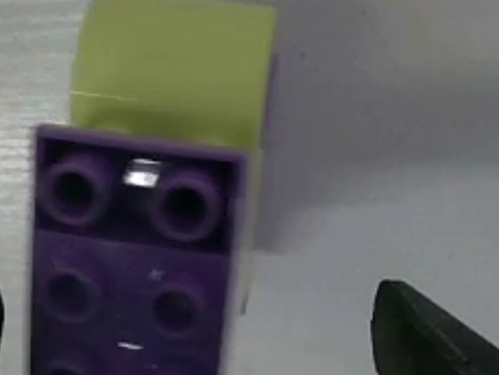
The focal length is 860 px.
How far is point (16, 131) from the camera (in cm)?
22.3
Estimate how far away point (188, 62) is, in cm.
14.3
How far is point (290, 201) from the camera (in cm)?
22.2
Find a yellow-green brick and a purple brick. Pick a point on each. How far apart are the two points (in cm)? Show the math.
Yellow-green brick: at (177, 68), depth ≈ 14.3 cm
Purple brick: at (131, 321), depth ≈ 13.4 cm
Gap in the image plane ≈ 4.1 cm
Depth gap = 14.3 − 13.4 = 0.9 cm
Straight-line distance = √(gap in the image plane² + depth gap²) = √(4.1² + 0.9²) = 4.2 cm
